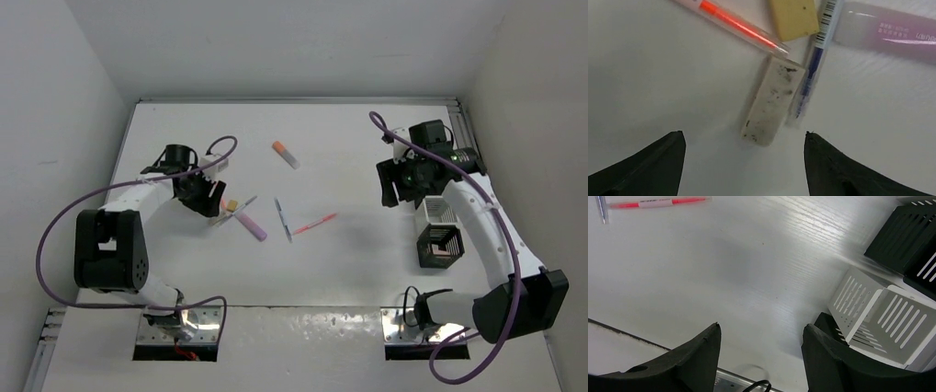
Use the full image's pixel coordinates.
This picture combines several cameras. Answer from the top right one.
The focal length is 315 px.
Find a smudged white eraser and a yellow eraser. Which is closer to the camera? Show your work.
Smudged white eraser: at (772, 101), depth ≈ 18.8 cm
Yellow eraser: at (790, 6), depth ≈ 16.6 cm
Depths: 16.6 < 18.8
Answer: yellow eraser
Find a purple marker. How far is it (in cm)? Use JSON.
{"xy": [929, 41], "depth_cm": 18.3}
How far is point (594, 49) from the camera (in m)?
0.171
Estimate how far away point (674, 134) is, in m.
0.144
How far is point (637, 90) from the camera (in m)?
0.181
